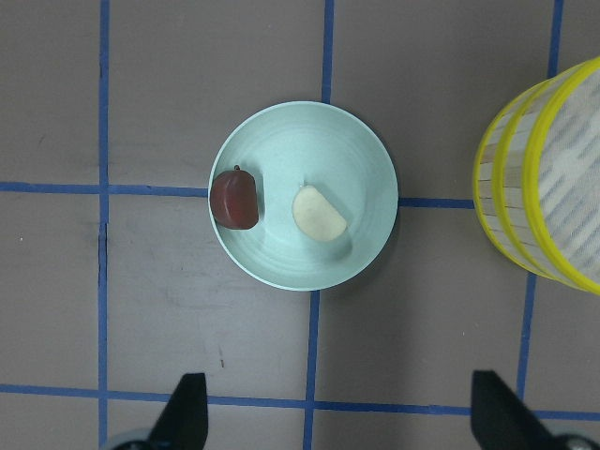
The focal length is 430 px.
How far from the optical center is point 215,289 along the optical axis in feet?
1.622

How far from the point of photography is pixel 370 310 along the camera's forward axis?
494 millimetres

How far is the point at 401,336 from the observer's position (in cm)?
49.6

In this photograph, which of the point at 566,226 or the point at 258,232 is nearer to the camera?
the point at 566,226

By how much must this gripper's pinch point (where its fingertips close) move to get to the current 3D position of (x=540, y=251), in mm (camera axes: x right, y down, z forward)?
(188, -35, 205)

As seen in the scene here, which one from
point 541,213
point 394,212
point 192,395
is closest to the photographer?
point 192,395

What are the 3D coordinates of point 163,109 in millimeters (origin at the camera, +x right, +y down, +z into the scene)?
(-154, -126, 477)

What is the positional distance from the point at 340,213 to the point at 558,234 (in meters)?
0.212

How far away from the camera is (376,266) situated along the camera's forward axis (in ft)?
1.607

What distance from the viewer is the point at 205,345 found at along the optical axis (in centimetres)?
50.0

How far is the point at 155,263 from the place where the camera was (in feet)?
1.615

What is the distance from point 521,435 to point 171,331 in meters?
0.446

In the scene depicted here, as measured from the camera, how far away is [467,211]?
0.483 meters

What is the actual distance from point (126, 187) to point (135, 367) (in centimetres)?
20.8

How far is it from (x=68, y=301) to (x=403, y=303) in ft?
1.257

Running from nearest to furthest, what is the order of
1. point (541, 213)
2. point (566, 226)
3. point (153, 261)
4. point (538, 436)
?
point (538, 436) → point (541, 213) → point (566, 226) → point (153, 261)

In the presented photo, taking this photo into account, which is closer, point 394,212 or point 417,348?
point 394,212

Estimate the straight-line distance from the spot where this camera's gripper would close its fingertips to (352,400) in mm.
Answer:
376

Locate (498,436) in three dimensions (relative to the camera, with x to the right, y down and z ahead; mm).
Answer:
(57, 62, 126)

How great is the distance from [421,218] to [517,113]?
0.143 meters

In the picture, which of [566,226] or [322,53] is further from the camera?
[322,53]

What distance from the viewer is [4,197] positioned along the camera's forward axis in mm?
487

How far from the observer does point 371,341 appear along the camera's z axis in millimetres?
497

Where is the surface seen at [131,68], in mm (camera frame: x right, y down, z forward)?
(-188, -170, 473)

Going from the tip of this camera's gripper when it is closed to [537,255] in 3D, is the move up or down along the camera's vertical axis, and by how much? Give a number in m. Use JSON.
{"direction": "up", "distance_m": 0.031}

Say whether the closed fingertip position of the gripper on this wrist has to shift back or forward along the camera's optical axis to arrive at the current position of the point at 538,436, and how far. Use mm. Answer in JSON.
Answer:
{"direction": "back", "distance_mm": 50}

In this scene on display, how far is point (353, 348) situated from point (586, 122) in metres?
0.324
